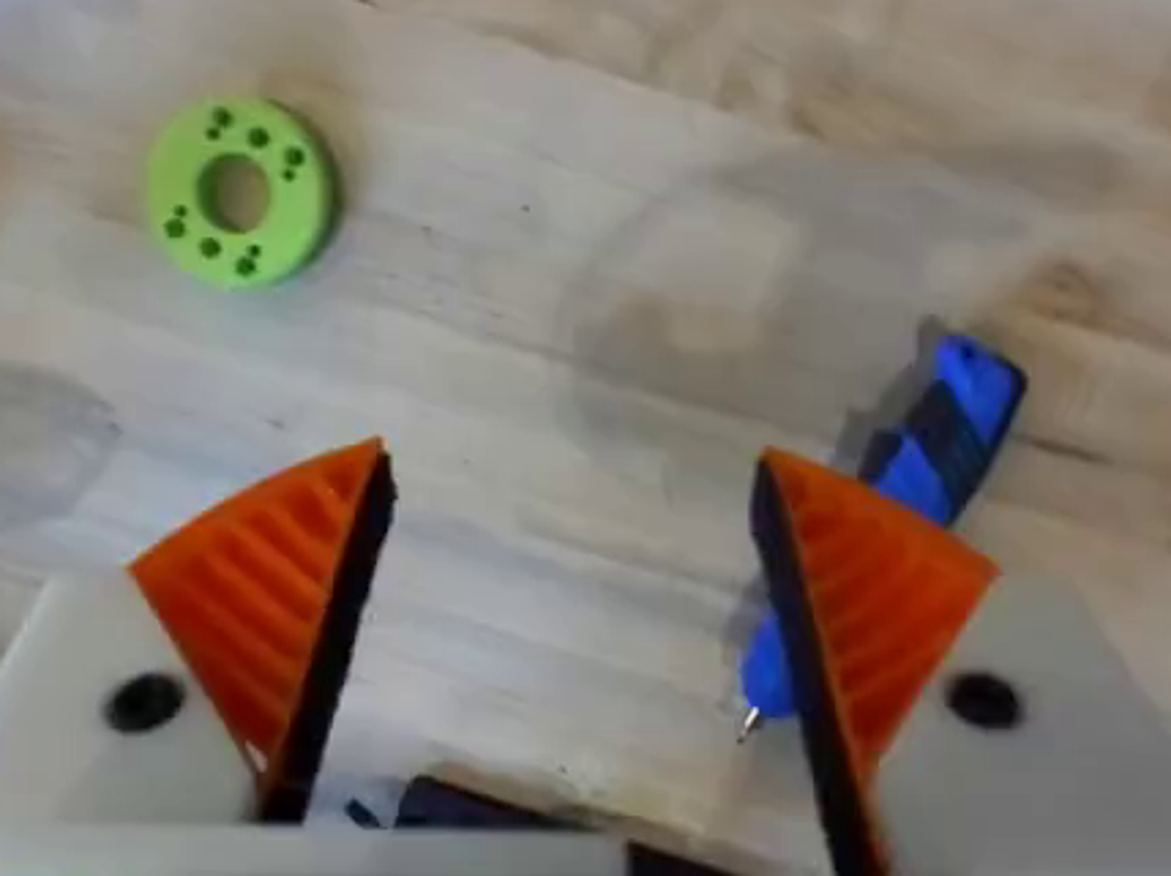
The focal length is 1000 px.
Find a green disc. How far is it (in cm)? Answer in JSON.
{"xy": [230, 126], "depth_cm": 47.1}
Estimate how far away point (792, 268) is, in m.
0.47
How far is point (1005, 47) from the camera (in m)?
0.45
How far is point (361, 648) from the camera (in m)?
0.54
